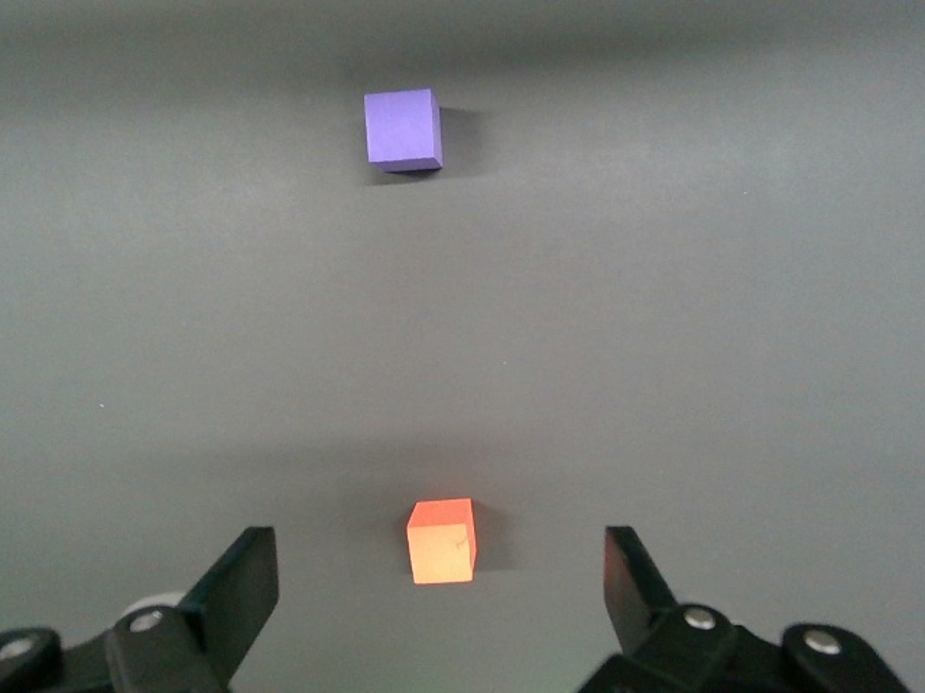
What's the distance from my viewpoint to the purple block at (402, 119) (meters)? 0.505 m
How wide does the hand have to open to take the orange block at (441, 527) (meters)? 0.066 m
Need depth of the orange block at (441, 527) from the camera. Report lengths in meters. 0.563 m
